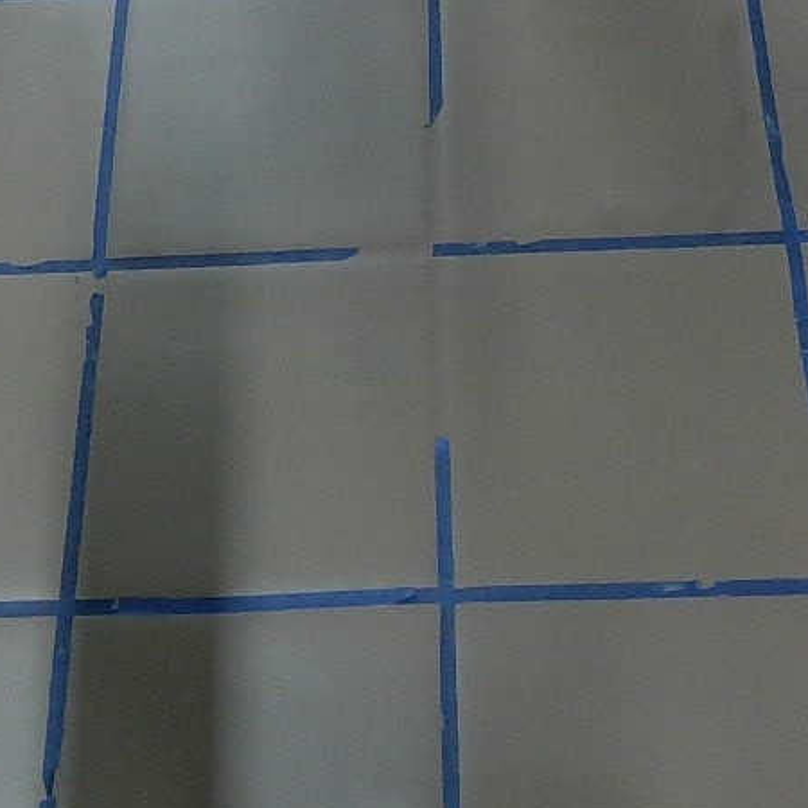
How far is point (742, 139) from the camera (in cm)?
90.7
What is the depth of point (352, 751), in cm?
74.9
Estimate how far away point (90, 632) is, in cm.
79.0
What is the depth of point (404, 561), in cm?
79.6
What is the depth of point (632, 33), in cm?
95.0
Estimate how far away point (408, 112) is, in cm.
93.6
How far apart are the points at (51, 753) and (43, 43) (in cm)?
52.4
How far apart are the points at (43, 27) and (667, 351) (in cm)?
54.0
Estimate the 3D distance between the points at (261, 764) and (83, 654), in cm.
13.2
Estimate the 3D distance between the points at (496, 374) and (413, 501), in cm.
10.2
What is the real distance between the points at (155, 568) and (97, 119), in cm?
34.4
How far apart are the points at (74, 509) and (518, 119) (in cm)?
41.4
